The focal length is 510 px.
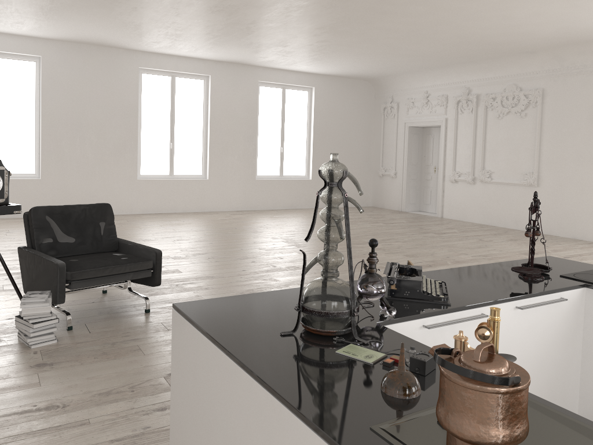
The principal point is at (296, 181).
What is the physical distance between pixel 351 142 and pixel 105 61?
7214 mm

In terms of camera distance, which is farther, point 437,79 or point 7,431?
point 437,79

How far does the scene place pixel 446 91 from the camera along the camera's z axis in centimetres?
1326

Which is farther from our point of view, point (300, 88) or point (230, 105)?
point (300, 88)

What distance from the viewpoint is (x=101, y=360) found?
3702 mm

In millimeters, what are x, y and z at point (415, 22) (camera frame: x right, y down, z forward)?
(2008, -2685, 8638)

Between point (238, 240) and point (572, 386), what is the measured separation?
669cm

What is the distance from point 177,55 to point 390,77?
595 centimetres

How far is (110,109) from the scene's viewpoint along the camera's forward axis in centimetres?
1170

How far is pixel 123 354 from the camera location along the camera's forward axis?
382cm

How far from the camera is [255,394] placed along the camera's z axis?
4.90 feet

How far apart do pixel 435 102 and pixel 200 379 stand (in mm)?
12702

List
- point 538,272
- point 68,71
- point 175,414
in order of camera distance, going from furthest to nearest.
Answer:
point 68,71
point 538,272
point 175,414

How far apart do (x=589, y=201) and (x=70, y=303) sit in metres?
9.54

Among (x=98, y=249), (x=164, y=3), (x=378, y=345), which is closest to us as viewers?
(x=378, y=345)

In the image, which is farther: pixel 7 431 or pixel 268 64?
pixel 268 64

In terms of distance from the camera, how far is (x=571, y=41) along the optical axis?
9639 millimetres

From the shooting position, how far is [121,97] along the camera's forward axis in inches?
465

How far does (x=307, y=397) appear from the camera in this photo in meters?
1.36

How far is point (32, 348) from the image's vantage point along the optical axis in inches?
153

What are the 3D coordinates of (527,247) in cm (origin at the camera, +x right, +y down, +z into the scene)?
(415, 118, 919)

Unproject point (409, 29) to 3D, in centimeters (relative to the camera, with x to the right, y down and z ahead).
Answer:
(202, -271, 916)

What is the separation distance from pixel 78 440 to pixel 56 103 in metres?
9.85
